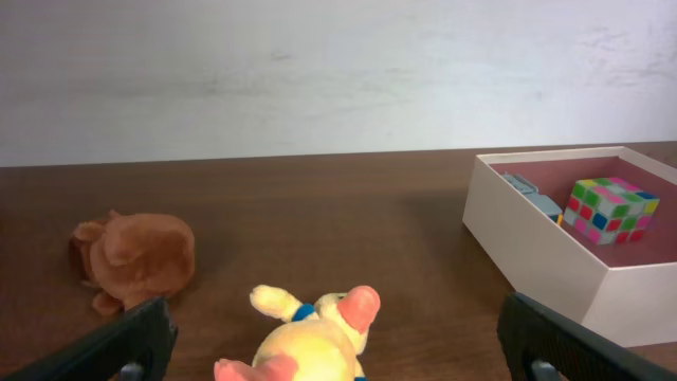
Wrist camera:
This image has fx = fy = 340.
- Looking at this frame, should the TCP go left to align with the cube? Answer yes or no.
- no
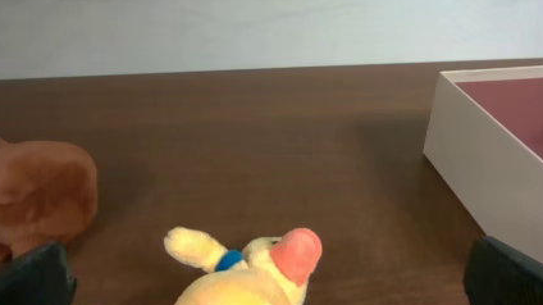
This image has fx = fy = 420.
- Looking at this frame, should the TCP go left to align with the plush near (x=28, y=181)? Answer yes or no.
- yes
